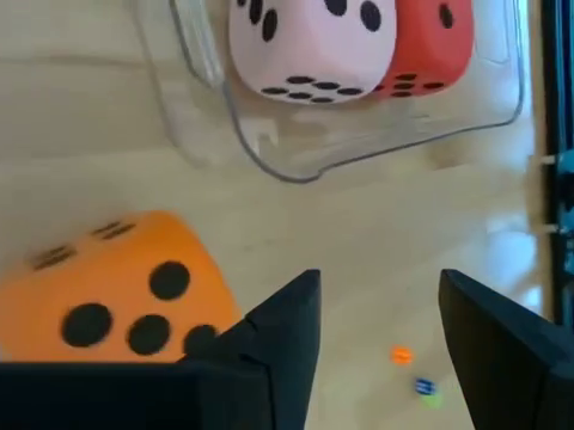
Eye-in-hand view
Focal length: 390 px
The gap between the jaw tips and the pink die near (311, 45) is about 0.161 meters.
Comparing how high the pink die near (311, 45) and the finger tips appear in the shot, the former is higher.
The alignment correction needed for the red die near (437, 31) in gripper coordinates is 0.060 meters right and 0.089 meters up.
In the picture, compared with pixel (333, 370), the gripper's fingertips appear higher.
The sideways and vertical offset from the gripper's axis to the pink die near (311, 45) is 0.027 meters left and 0.073 meters up.
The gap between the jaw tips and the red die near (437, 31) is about 0.244 meters.
